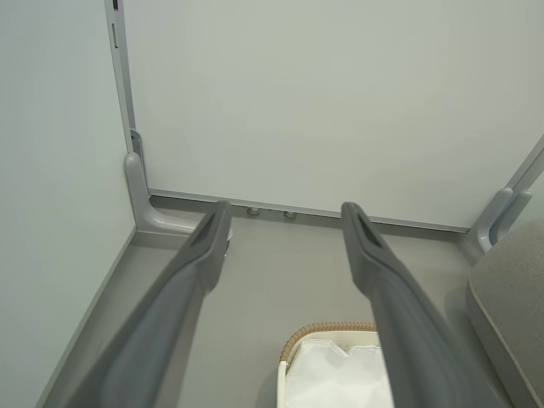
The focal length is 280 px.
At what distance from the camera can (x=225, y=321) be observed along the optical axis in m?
0.56

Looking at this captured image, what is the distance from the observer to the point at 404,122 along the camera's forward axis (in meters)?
0.60

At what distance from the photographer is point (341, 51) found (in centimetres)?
51.3

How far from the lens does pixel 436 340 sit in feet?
0.19

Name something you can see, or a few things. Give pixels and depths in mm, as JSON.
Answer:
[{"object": "basket", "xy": [322, 329], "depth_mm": 421}]

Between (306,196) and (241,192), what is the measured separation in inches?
6.71

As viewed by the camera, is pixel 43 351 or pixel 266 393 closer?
pixel 43 351

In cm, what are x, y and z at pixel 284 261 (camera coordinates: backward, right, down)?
(-70.2, 3.4, 14.5)

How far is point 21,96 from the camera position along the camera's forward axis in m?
0.26

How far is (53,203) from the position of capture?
33.5 cm

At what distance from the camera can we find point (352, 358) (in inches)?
17.69

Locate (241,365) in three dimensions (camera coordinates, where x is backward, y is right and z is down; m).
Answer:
(-0.503, -0.055, 0.293)

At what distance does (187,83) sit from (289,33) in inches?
8.73

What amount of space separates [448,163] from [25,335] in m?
0.85

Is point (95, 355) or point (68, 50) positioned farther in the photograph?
point (95, 355)

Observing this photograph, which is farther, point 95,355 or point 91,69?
point 95,355

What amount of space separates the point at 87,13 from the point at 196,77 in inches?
8.98

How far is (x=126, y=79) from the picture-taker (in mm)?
532
